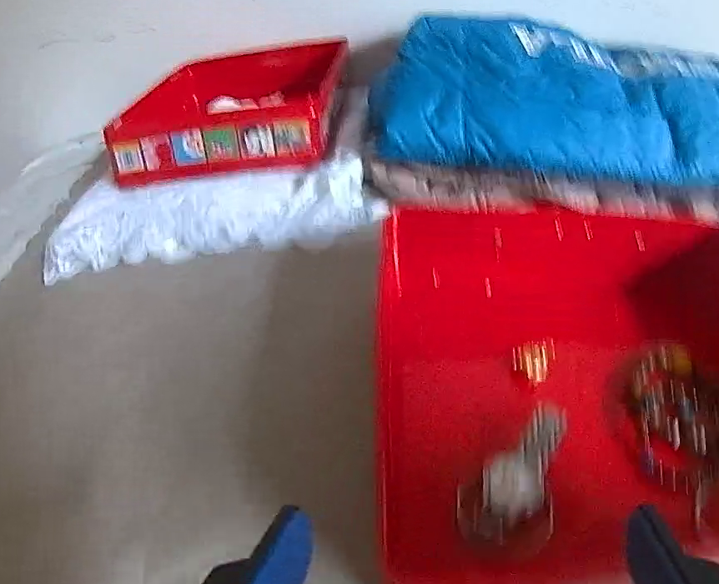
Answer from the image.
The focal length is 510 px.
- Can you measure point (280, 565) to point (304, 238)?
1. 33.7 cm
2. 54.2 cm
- 1
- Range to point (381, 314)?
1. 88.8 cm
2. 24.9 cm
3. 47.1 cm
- 2
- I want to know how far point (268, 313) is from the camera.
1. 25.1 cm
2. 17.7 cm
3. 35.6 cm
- 3
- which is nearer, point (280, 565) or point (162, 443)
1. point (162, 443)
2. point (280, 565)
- 2
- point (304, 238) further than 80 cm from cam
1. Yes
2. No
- 2
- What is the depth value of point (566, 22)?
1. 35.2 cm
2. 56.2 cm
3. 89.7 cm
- 2
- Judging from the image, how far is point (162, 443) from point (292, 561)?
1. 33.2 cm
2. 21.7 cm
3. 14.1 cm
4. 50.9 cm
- 2
